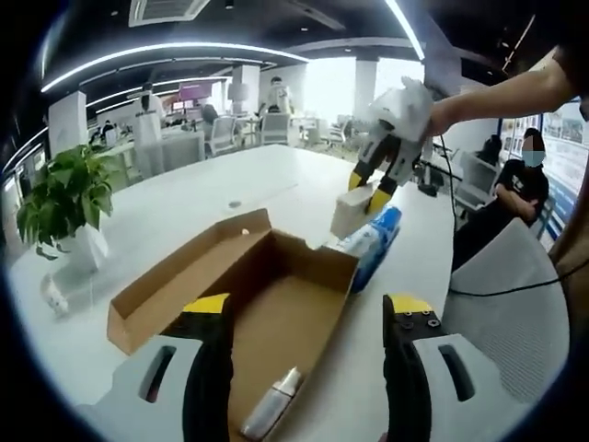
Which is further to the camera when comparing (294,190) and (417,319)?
(294,190)

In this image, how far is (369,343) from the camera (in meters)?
0.232

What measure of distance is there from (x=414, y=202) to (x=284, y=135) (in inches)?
110.23

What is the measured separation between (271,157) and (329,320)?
91.2 cm

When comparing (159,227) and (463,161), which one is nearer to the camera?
(159,227)

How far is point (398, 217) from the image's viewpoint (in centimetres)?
45.3

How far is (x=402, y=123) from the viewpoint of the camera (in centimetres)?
18.8

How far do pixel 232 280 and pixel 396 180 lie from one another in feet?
0.891

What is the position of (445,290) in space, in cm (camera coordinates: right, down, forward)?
(29.8, 16.0, 30.3)

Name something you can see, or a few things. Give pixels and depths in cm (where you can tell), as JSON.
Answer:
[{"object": "blue-and-white packet", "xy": [376, 241], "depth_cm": 34.8}, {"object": "table", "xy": [184, 203], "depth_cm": 55.3}, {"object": "pack", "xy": [351, 210], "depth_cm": 24.6}, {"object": "shoe box", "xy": [231, 284], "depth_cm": 25.6}, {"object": "small silvery tube", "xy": [274, 414]}]

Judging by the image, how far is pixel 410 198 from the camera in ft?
2.193

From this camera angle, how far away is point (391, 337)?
70mm

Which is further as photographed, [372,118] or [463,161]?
[463,161]

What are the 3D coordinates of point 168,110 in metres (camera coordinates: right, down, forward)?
(-4.122, -3.187, 4.310)

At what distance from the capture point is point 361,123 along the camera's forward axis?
13.247 feet

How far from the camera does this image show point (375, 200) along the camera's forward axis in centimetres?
26.6

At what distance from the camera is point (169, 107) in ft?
14.095

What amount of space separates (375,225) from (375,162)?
157 mm
